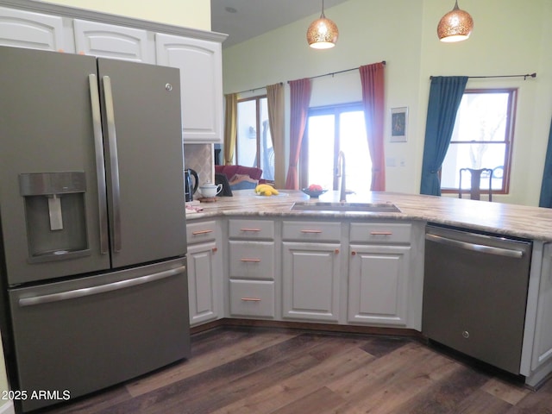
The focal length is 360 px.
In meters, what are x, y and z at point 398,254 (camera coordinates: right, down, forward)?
(0.82, 0.31, 2.40)

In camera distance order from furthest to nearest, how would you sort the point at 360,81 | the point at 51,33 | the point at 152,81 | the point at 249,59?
the point at 249,59
the point at 360,81
the point at 51,33
the point at 152,81

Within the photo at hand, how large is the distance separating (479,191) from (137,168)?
461cm

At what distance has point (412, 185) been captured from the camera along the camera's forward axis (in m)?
5.16

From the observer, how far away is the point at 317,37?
3156mm

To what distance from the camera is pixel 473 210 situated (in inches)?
98.5

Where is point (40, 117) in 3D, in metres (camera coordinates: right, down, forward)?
(-1.06, -0.40, 1.63)

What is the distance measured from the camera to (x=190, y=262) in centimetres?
243

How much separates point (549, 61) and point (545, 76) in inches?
7.1

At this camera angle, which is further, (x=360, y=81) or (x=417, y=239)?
(x=360, y=81)

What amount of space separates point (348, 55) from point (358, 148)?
146 cm

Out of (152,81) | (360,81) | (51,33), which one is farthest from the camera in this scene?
(360,81)

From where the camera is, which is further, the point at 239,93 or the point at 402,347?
the point at 239,93

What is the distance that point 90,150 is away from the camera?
1.76m

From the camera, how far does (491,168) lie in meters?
5.25

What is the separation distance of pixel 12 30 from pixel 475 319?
127 inches

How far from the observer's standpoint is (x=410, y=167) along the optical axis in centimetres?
514

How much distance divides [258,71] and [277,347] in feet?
20.2

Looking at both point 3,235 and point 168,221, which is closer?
point 3,235

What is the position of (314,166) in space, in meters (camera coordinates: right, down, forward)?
(0.71, -0.76, 6.73)

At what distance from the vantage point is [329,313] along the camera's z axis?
8.38 ft

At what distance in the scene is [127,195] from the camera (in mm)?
1890

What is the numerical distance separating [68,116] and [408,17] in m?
4.76
